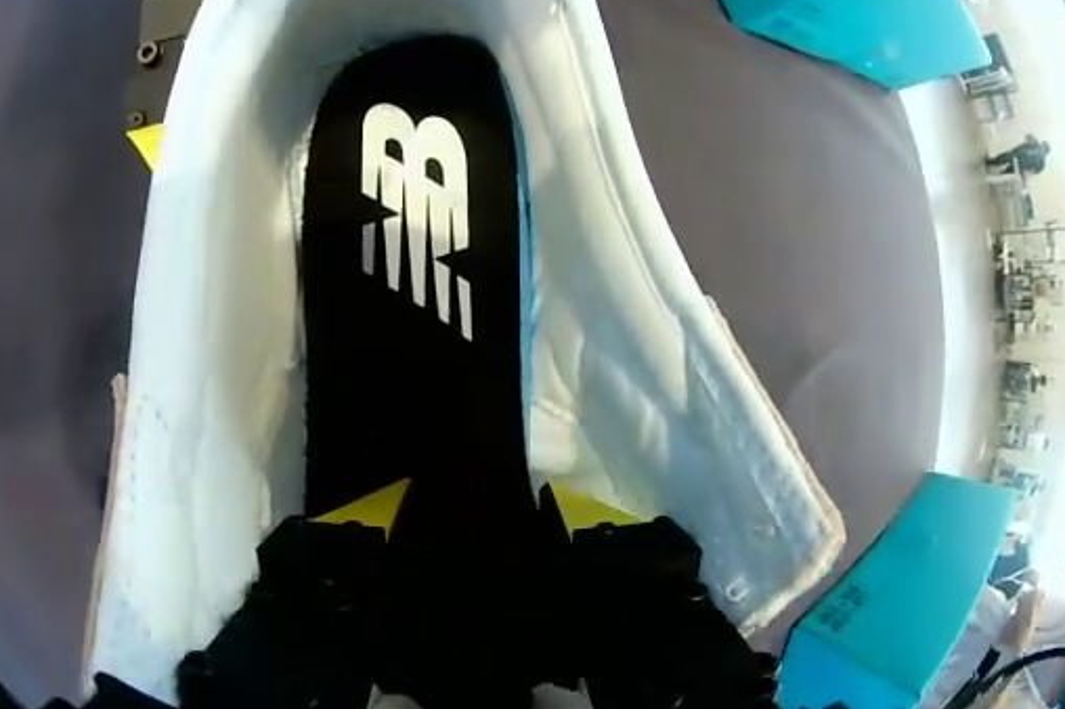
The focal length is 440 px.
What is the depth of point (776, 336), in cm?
18.5
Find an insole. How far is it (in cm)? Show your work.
Pixel: (414, 328)
Endpoints: (309, 390), (520, 380)
Size in the image = √((520 − 309)² + (390 − 380)²) = 211 px
Actual size ≈ 5.5 cm
Distance = focal length × actual size / size in the image = 440 × 5.5 / 211 = 11.5 cm
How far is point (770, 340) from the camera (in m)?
0.184
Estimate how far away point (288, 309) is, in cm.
10.2
